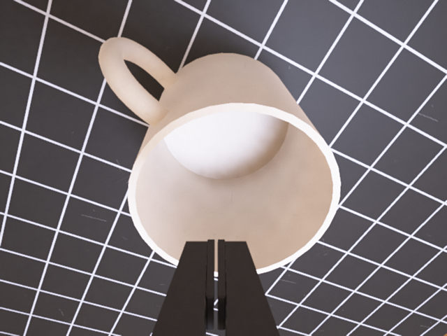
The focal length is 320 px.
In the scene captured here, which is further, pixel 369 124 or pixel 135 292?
pixel 135 292

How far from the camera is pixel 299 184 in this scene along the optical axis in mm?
181

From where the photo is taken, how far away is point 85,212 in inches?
9.91

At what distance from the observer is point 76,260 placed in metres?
0.278

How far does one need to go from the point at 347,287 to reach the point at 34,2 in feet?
1.100

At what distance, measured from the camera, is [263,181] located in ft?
0.719

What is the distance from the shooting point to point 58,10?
180mm

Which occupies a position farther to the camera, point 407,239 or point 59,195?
point 407,239

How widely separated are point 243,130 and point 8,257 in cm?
22.7

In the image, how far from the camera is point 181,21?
0.185 meters

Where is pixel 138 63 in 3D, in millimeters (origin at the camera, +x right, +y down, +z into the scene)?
(-44, -54, 166)

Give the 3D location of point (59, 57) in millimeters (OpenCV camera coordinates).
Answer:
(-99, -67, 192)

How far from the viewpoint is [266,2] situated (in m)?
0.182

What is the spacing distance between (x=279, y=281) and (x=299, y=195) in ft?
0.512

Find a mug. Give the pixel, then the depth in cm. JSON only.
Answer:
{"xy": [223, 158], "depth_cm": 22.8}

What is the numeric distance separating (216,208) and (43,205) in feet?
0.463

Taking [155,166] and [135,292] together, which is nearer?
[155,166]

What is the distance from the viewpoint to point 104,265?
11.10 inches
